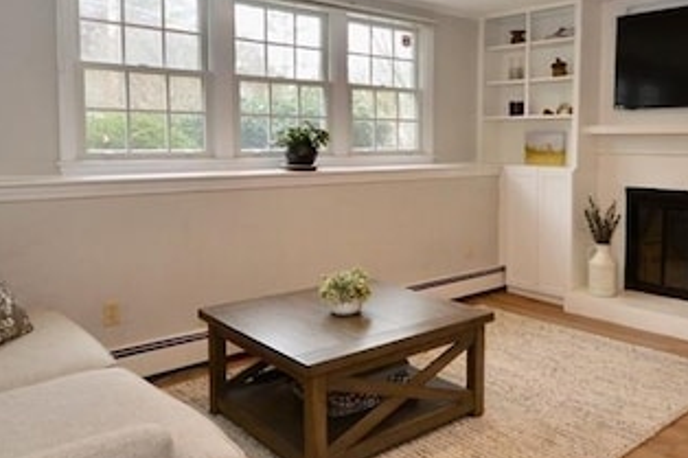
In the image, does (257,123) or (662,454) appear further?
(257,123)

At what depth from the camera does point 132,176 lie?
138 inches

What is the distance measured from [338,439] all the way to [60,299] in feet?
5.16

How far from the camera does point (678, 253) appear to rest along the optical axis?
13.2ft

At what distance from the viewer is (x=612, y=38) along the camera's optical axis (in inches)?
166

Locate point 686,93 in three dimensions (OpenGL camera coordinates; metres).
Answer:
(2.27, 0.90, -3.74)

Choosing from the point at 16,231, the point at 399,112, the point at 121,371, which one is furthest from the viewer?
the point at 399,112

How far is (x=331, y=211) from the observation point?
3.96m

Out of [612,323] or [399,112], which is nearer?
[612,323]

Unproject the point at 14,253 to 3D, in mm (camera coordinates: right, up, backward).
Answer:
(-1418, -90, -3066)

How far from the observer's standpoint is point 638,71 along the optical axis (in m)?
4.01

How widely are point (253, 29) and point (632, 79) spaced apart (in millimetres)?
2587

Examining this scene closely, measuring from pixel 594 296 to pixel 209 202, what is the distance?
2621 mm

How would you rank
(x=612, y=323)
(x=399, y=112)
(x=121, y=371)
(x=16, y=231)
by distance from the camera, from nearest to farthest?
1. (x=121, y=371)
2. (x=16, y=231)
3. (x=612, y=323)
4. (x=399, y=112)

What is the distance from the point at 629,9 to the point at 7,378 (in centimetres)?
413

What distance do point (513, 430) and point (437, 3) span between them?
3.17 meters

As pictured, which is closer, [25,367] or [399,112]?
[25,367]

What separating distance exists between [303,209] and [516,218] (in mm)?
1842

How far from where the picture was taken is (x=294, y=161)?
3966 millimetres

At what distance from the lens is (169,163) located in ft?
12.3

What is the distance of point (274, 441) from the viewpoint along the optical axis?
2.49 meters

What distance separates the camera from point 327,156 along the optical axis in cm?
434

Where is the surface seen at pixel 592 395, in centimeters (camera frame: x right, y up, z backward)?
(120, -79, -287)
